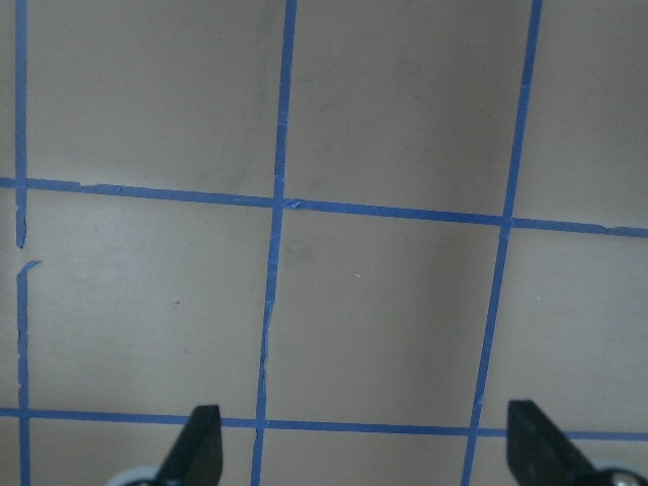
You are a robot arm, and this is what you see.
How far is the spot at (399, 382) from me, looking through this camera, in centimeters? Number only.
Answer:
50.7
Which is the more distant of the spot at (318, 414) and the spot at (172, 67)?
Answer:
spot at (318, 414)
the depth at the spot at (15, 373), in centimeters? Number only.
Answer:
47.4
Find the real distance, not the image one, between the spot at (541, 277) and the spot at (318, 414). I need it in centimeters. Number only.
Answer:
27.9
